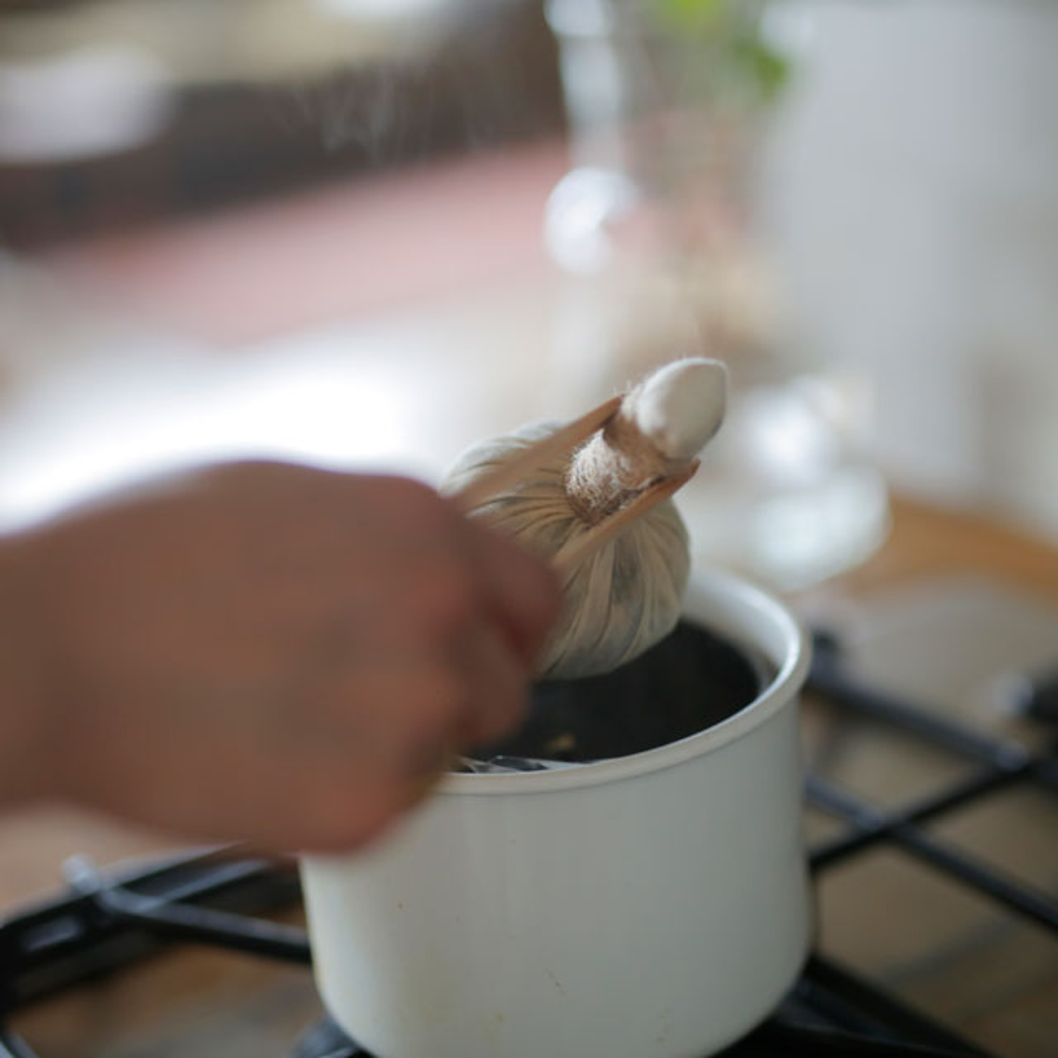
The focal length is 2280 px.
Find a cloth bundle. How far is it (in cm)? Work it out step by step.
Location: (590, 495)
Opposite edges: (561, 676), (660, 369)
Span in the image = sqrt((660 - 561)^2 + (676 - 369)^2) = 323 px
True span: about 8.5 cm
Depth = focal length * true span / span in the image = 2280 * 8.5 / 323 = 60.0 cm
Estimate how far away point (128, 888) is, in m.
0.78
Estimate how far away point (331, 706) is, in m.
0.48
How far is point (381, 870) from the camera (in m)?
0.60
